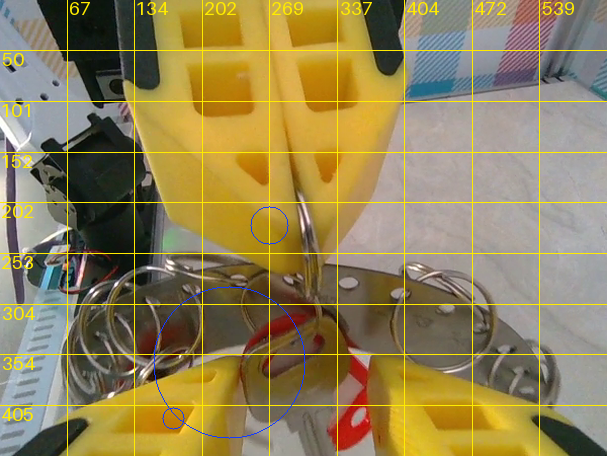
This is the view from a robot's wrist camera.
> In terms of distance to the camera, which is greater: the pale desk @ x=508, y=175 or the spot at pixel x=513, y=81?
That's the spot at pixel x=513, y=81.
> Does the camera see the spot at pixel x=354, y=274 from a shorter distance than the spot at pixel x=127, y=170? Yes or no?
Yes.
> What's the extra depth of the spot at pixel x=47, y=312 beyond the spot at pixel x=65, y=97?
That's about 5.9 cm.
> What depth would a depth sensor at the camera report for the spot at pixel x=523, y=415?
The camera is 6.3 cm from the spot at pixel x=523, y=415.
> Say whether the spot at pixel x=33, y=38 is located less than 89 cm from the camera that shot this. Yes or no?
Yes.
